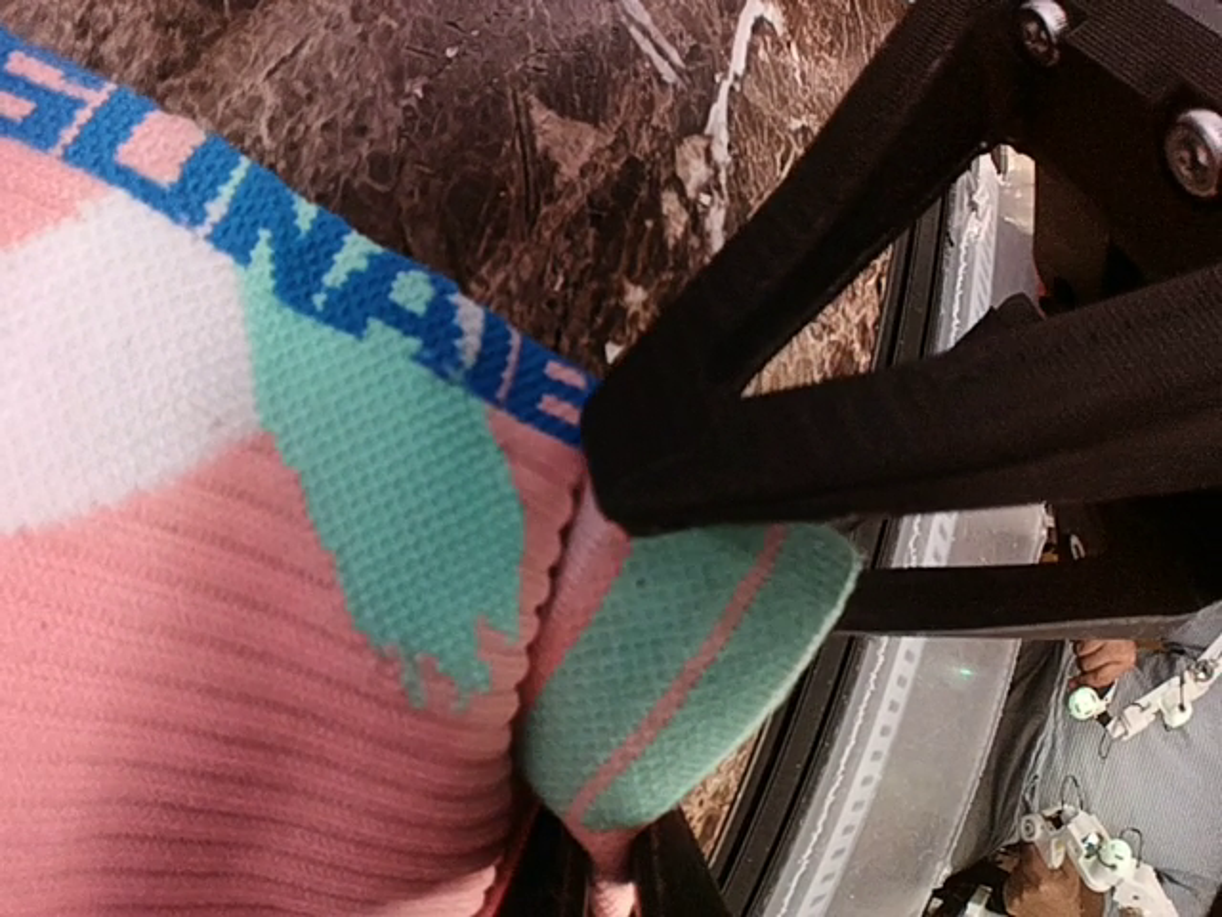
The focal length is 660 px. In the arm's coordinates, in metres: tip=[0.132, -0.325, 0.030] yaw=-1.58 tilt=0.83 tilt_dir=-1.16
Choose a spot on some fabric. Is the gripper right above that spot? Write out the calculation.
Fabric: at (325, 600)
Where the gripper would land: (608, 802)
Offset right in the image: about -0.039 m
Offset up in the image: about 0.043 m
Image right, in the arm's axes = (cos(yaw), sin(yaw)) = (cos(-1.58), sin(-1.58)) = (-0.009, -1.000)
Image up, in the arm's axes = (-sin(yaw), cos(yaw)) = (1.000, -0.009)
Move = offset right * image right + offset up * image up = -0.039 * (-0.009, -1.000) + 0.043 * (1.000, -0.009) = (0.043, 0.039) m
Target = tip + move = (0.132, -0.325) + (0.043, 0.039) = (0.175, -0.286) m
Distance to move = sqrt(0.043^2 + 0.039^2) = 0.058 m
Lined up (within 0.02 m)? 0.058 >= 0.02, so no
